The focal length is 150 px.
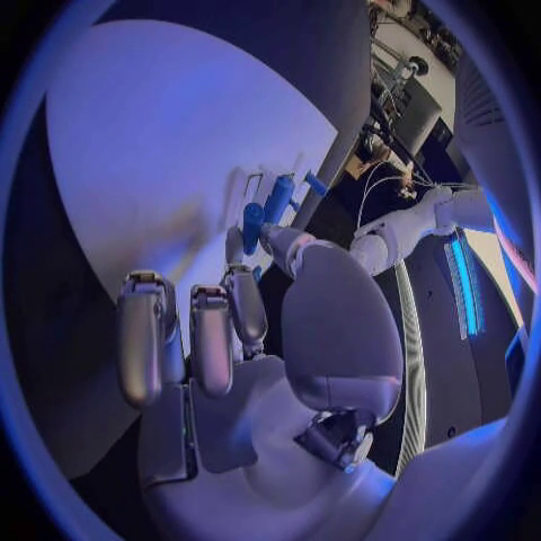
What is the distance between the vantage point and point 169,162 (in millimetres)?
64

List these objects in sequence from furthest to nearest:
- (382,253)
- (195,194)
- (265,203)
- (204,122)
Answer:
1. (382,253)
2. (265,203)
3. (195,194)
4. (204,122)

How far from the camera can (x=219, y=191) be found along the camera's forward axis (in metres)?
0.111

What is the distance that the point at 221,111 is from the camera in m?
0.068

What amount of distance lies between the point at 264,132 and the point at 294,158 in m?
0.083

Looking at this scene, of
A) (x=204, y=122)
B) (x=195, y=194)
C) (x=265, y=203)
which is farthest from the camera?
(x=265, y=203)

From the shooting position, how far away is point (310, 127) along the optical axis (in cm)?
15.7

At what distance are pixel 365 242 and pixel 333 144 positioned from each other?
0.205 meters

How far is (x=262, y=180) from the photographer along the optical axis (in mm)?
125

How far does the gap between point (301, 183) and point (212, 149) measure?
0.202 meters

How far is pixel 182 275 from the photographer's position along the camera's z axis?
132 mm

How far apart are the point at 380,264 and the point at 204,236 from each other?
1.293 ft

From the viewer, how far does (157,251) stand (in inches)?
3.56

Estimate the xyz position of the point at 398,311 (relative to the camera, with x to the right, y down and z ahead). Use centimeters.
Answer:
(210.1, 52.7, 184.0)

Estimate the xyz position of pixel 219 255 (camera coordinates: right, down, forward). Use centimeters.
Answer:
(-5.5, -1.4, 17.2)

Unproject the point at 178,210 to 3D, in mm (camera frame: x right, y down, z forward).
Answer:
(-58, -32, 88)

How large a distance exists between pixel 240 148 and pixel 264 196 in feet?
0.164

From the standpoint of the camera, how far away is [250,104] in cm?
7.9

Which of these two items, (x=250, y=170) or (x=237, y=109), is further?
(x=250, y=170)

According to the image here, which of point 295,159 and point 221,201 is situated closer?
point 221,201

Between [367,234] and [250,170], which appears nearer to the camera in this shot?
[250,170]

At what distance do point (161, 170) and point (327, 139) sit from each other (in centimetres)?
28.0

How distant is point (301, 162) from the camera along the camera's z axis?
20.1 centimetres
